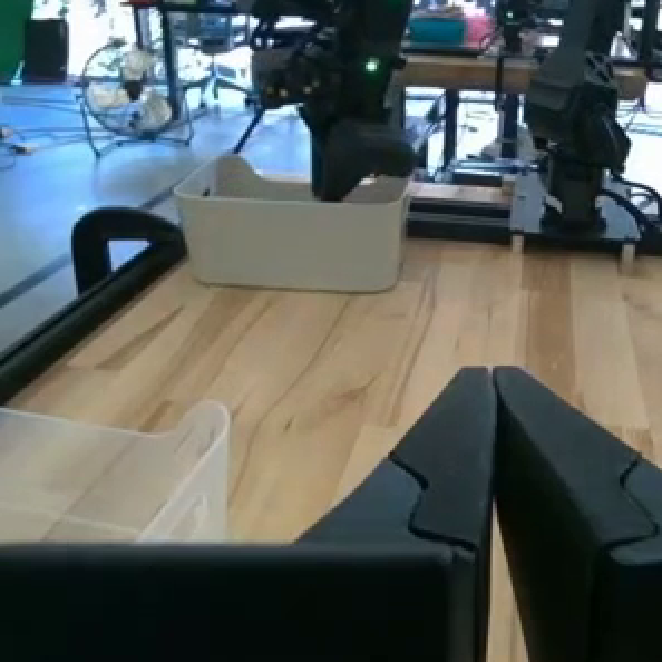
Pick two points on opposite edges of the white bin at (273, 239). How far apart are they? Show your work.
Real size ≈ 18.6 cm
Opposite edges: (182, 217), (404, 231)
Apparent size = √((404 − 182)² + (231 − 217)²) = 222 px
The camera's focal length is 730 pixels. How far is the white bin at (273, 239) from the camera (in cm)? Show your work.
Distance from the camera = focal length × real size / apparent size = 730 × 18.6 / 222 = 61.2 cm
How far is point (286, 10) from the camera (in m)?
0.521
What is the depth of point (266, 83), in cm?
54.8
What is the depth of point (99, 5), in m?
3.930
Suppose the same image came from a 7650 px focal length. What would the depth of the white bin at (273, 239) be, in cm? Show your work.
Distance from the camera = focal length × real size / apparent size = 7650 × 18.6 / 222 = 640.9 cm
